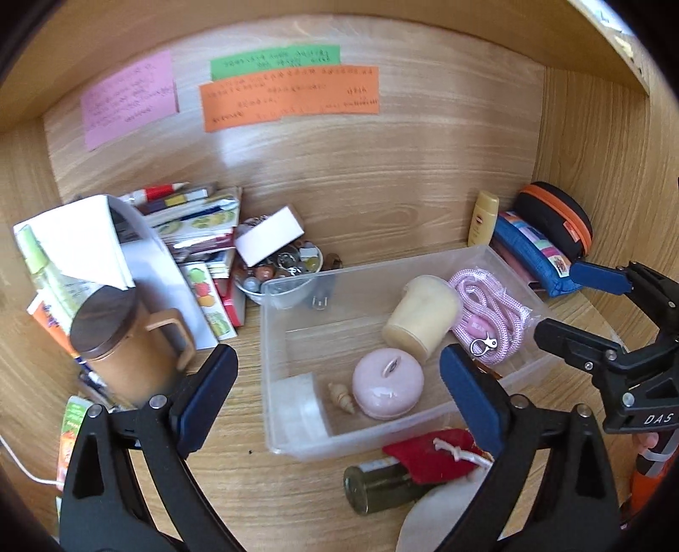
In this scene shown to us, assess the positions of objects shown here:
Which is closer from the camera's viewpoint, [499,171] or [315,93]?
[315,93]

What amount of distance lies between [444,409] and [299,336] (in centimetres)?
18.3

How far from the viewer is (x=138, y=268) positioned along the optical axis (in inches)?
7.37

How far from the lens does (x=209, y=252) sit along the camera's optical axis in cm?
22.5

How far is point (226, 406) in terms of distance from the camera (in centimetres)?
21.5

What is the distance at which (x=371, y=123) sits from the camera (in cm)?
28.1

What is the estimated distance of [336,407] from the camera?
0.217 meters

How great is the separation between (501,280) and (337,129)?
25.7 cm

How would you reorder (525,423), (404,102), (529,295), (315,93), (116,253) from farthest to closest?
(404,102) → (315,93) → (529,295) → (116,253) → (525,423)

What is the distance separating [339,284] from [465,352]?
17.8cm

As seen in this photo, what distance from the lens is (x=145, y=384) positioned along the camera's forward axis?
0.176 meters

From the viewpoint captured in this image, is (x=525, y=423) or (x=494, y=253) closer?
(x=525, y=423)

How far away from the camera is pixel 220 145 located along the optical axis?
256 mm

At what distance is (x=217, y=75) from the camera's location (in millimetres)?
201

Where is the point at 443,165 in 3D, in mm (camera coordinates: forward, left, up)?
(335, -152, 158)

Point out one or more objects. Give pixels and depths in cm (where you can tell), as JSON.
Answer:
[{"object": "small seashell", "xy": [342, 396], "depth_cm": 21.4}, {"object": "clear plastic bin", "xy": [272, 408]}, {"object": "wooden desk", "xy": [263, 480], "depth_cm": 16.0}, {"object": "round pink case", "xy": [387, 390], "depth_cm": 18.8}]

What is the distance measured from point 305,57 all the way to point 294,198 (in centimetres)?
18.0

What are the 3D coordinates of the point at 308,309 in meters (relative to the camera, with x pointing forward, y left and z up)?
(0.291, 0.034, -0.039)
